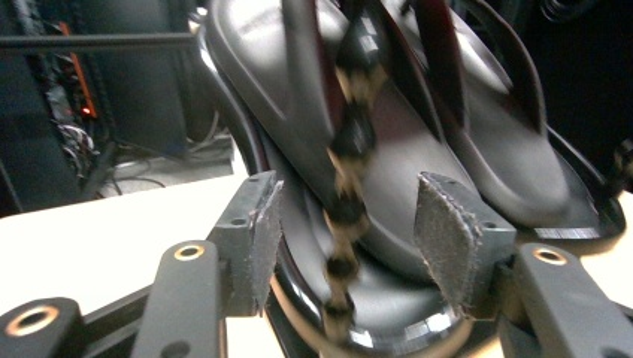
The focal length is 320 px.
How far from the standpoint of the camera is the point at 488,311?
0.077 meters

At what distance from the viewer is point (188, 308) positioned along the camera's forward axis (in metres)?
0.056

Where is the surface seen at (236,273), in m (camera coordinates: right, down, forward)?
(-0.018, 0.022, 0.075)

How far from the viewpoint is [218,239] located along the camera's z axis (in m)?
0.075

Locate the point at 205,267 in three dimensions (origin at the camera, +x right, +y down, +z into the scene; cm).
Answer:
(-2.3, 1.8, 6.6)

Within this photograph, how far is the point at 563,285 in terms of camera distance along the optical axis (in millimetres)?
60

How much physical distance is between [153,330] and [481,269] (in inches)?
2.74

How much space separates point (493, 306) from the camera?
76 mm

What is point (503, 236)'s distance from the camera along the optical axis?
0.073 meters

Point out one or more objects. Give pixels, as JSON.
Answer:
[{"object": "twisted black-and-tan post", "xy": [348, 217]}]

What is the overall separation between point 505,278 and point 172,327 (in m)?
0.068

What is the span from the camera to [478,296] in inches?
3.03

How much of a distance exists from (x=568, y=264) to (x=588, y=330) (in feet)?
0.062

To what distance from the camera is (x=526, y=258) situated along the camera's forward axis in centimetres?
6.7
